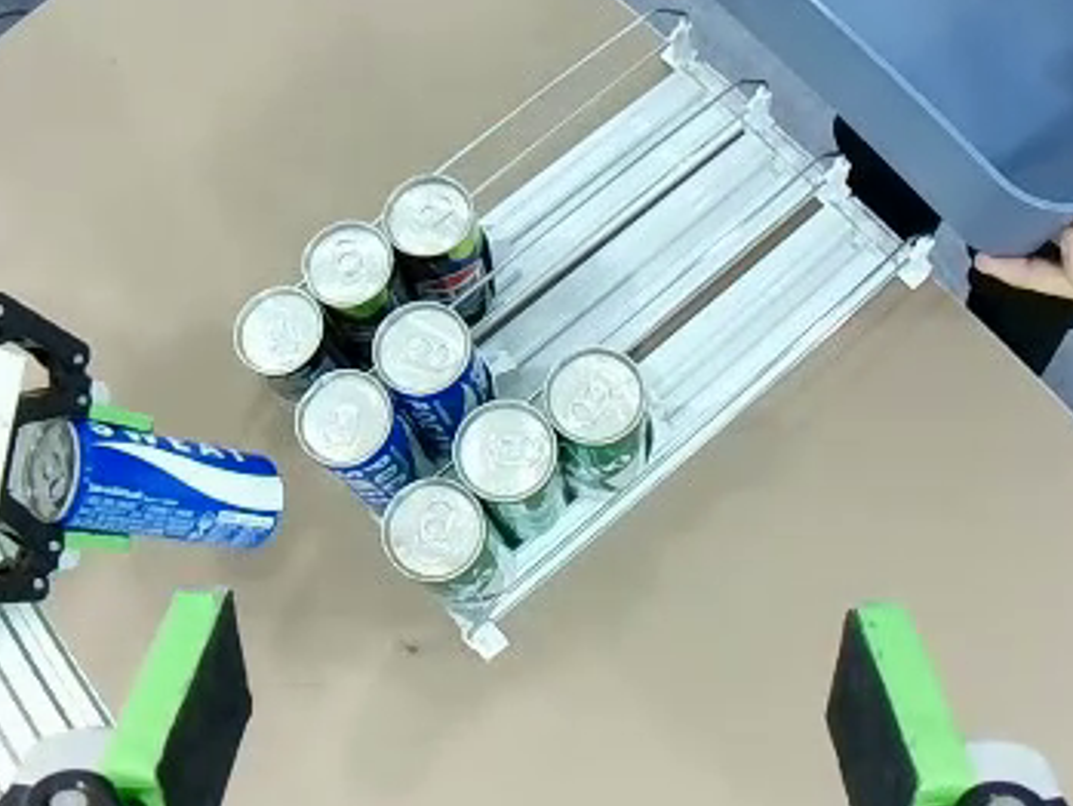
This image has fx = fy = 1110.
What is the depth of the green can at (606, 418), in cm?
54.9
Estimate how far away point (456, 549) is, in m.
0.528
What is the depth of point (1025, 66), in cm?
51.8
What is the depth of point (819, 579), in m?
0.638
